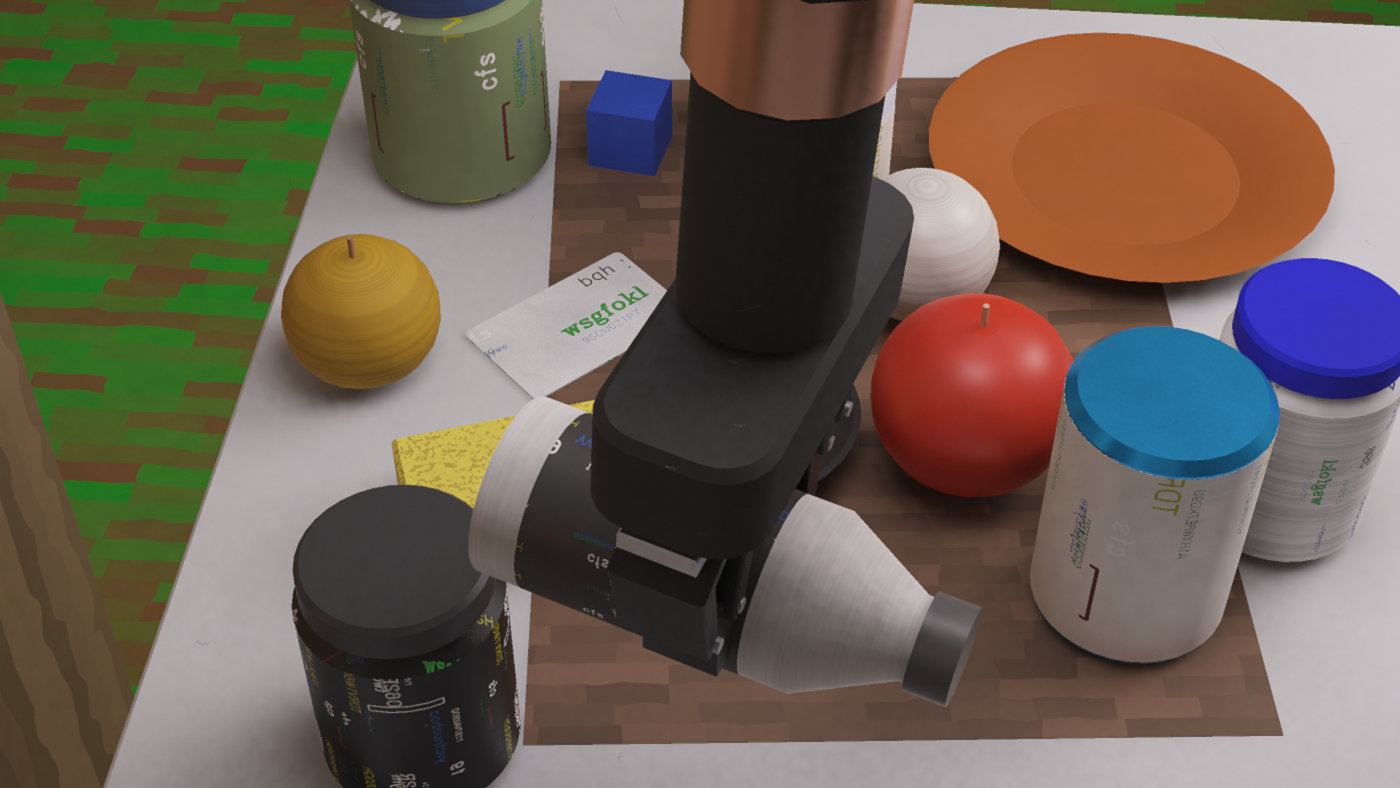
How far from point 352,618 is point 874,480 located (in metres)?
0.258

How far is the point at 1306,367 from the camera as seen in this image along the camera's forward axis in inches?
27.91

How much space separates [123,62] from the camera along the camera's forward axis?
247.3cm

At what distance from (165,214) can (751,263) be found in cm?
191.1

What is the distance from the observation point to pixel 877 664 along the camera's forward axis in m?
0.559

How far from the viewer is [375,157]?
3.077 ft

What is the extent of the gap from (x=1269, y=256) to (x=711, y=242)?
1.587ft

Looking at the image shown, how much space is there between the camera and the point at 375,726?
25.92 inches

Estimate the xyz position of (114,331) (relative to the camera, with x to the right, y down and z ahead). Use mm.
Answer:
(-624, -67, 2130)

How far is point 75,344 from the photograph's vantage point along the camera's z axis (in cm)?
211.5

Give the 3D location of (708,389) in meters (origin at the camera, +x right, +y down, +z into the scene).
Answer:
(0.002, -0.001, 0.482)

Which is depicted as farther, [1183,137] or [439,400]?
[1183,137]

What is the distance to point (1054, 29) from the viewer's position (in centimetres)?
103.7

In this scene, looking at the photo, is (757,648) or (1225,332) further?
(1225,332)

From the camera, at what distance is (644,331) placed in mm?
495

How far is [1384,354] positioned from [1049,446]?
0.128 m

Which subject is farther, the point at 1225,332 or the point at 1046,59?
the point at 1046,59
